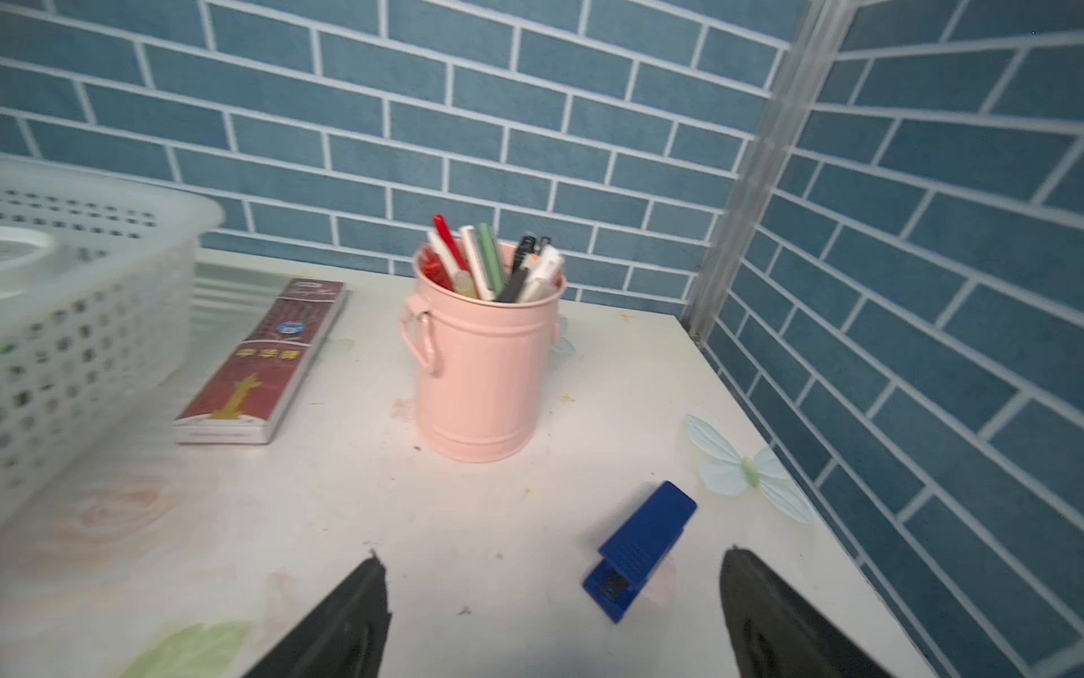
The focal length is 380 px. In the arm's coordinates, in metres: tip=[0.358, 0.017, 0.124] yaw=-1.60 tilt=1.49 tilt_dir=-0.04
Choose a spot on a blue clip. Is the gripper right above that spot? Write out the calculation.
Blue clip: at (643, 545)
Where the gripper would land: below the image
Gap right in the image ≈ 0.069 m
Gap up in the image ≈ 0.072 m
Image right, in the arm's axes = (cos(yaw), sin(yaw)) = (cos(-1.60), sin(-1.60)) = (-0.029, -1.000)
Image up, in the arm's axes = (-sin(yaw), cos(yaw)) = (1.000, -0.029)
Move = gap right × image right + gap up × image up = 0.069 × (-0.029, -1.000) + 0.072 × (1.000, -0.029) = (0.070, -0.071) m
New position = tip + move = (0.358, 0.017) + (0.070, -0.071) = (0.428, -0.054) m
Distance to move = √(0.070² + (-0.071)²) = 0.100 m
Lined up (within 0.02 m)? 0.100 ≥ 0.02, so no
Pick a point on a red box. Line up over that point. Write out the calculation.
Red box: at (263, 364)
Where the gripper would land: below the image
Gap right in the image ≈ -0.193 m
Gap up in the image ≈ 0.172 m
Image right, in the arm's axes = (cos(yaw), sin(yaw)) = (cos(-1.60), sin(-1.60)) = (-0.029, -1.000)
Image up, in the arm's axes = (-sin(yaw), cos(yaw)) = (1.000, -0.029)
Move = gap right × image right + gap up × image up = -0.193 × (-0.029, -1.000) + 0.172 × (1.000, -0.029) = (0.178, 0.188) m
New position = tip + move = (0.358, 0.017) + (0.178, 0.188) = (0.536, 0.205) m
Distance to move = √(0.178² + 0.188²) = 0.259 m
Lined up already (within 0.02 m)? 0.259 ≥ 0.02, so no
